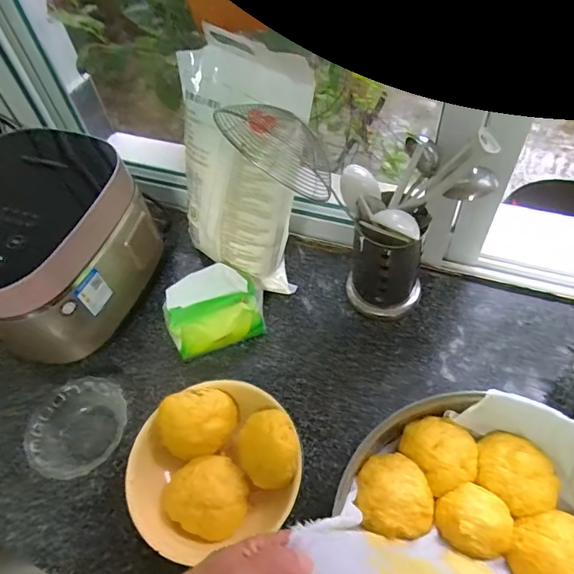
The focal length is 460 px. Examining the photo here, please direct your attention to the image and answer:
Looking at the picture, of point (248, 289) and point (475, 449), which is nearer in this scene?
point (475, 449)

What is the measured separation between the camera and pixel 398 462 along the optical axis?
0.56m

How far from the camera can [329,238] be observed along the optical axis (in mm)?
825

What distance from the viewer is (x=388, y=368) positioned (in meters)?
0.68

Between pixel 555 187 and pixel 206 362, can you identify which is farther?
pixel 555 187

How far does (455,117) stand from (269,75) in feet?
0.77

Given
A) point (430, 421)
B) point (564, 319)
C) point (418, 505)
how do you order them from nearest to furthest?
point (418, 505) < point (430, 421) < point (564, 319)

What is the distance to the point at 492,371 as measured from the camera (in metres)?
0.66

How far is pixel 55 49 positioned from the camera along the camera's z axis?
0.88 meters

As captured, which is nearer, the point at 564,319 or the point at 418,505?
the point at 418,505

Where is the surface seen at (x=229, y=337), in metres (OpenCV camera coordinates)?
(-0.085, 0.075, 0.681)

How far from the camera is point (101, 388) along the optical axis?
63.0 cm

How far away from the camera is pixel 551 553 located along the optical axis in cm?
47.2

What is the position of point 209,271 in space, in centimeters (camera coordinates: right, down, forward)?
(-11.7, -2.4, 69.7)

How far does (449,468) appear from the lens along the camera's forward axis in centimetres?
53.8

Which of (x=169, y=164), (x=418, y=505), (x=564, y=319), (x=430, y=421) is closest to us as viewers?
(x=418, y=505)

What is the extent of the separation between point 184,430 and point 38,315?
0.24 m

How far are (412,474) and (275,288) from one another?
338mm

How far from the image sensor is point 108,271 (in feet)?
2.09

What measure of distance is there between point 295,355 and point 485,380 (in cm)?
27.5

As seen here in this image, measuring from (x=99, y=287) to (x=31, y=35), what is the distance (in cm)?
45.4

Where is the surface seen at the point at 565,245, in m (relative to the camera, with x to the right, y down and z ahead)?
(0.512, -0.076, 0.844)

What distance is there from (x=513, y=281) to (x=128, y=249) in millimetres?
596
